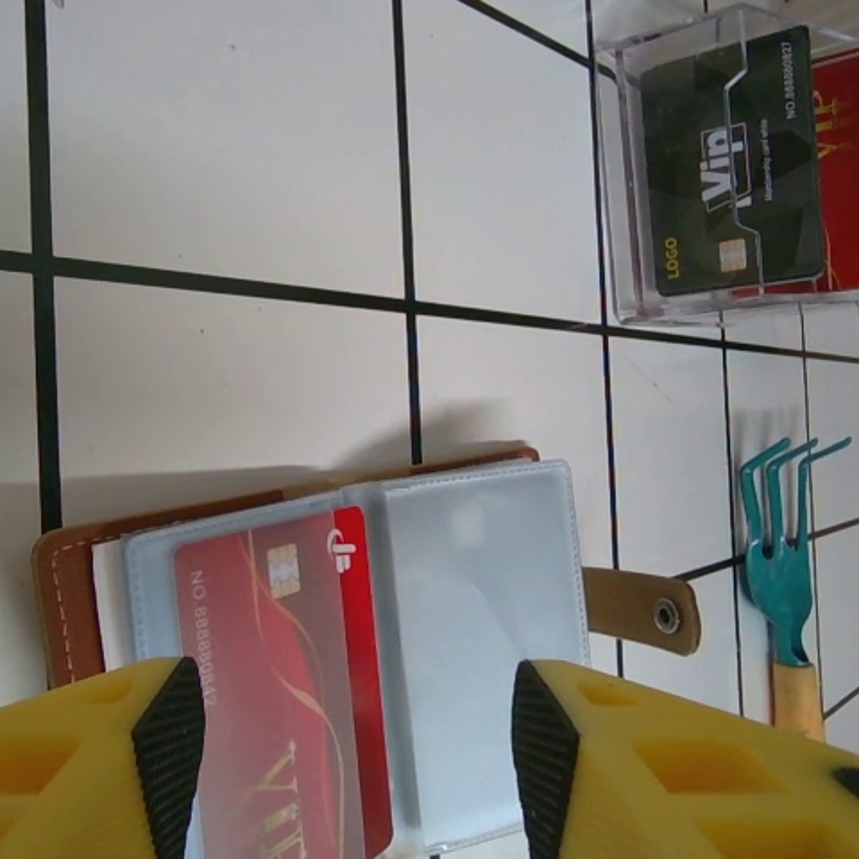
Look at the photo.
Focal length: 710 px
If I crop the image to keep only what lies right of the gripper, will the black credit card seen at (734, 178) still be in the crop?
yes
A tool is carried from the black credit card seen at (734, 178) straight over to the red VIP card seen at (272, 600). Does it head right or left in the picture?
left
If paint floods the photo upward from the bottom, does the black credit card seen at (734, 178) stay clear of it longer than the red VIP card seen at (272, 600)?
yes
